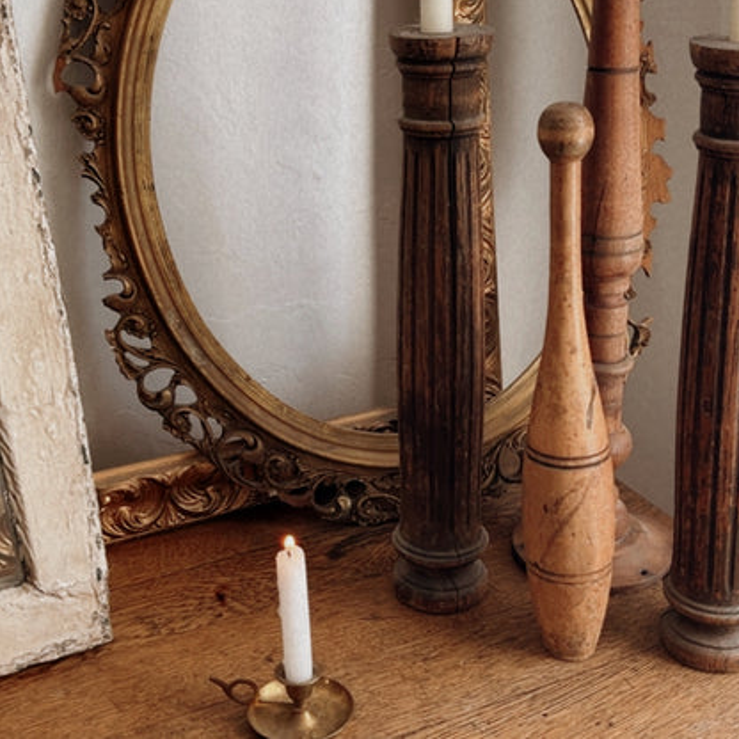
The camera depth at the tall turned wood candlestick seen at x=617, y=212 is 1.53 metres.
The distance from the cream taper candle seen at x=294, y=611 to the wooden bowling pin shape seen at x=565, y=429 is 0.25 metres.
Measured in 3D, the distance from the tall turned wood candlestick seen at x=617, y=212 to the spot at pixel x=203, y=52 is 0.38 metres.
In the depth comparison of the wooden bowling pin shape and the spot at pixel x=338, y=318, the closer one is the wooden bowling pin shape.
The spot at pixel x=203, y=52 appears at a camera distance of 1.62 metres.
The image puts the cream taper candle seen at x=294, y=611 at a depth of 1.41 metres.
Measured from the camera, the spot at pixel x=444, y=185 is 1.48 metres away.
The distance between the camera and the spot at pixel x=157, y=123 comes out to 1.62 metres.
